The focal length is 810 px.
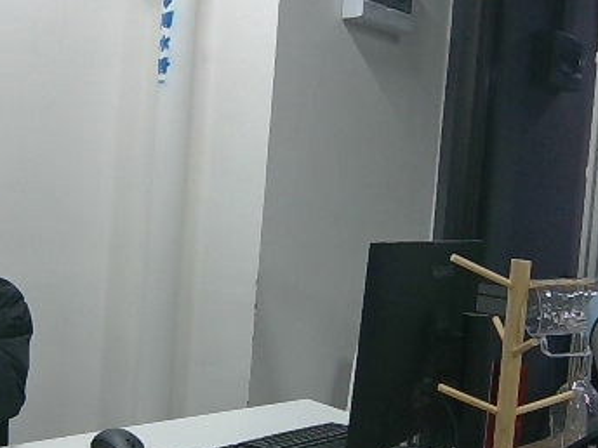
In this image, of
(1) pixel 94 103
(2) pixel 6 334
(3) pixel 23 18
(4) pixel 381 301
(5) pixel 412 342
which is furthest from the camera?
(1) pixel 94 103

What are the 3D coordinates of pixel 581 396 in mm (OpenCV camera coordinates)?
(428, 263, 1228)

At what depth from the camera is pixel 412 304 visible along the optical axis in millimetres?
1248

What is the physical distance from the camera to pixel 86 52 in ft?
8.966

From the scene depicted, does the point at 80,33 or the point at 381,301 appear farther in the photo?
the point at 80,33

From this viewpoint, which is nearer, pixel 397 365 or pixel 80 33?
pixel 397 365

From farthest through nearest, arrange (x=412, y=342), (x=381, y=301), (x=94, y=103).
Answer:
1. (x=94, y=103)
2. (x=412, y=342)
3. (x=381, y=301)

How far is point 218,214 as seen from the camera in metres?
2.722

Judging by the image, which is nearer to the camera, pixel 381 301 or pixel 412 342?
pixel 381 301

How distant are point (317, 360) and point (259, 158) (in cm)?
76.4

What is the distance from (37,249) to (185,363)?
64.1 cm

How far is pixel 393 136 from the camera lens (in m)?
3.047

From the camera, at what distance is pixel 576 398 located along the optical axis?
1226 mm

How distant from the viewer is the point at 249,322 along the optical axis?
2.623 m

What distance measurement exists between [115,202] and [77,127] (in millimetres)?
300

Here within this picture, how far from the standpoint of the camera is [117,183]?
2.863 meters

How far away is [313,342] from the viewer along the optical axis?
9.307 ft

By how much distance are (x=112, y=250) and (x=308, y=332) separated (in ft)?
2.502

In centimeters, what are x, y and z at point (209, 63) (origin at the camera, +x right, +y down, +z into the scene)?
(-30.3, -54.3, 274.9)

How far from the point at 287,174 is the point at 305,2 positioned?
0.557 meters

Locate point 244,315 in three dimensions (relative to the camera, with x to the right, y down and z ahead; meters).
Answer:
(-0.180, 0.300, 2.641)

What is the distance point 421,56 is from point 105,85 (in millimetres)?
1193

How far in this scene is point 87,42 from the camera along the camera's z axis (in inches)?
107.65
